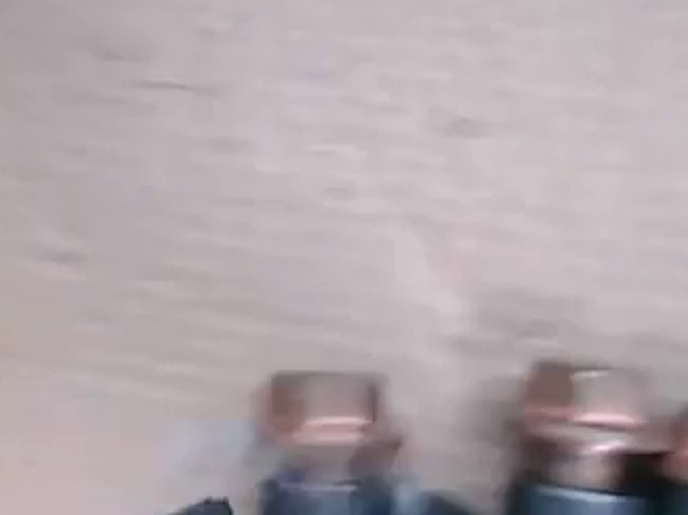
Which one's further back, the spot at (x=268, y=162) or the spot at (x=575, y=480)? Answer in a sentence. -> The spot at (x=268, y=162) is deeper.
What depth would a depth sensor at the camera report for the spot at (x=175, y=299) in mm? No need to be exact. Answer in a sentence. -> It's 146 mm away.
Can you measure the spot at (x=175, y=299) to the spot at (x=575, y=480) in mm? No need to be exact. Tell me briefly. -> 64 mm
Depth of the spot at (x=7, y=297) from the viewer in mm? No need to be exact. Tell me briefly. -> Roughly 151 mm from the viewpoint.
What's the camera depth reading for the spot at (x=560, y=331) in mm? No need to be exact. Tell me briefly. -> About 136 mm.
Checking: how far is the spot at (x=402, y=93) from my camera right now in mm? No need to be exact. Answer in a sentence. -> It's roughly 143 mm from the lens.
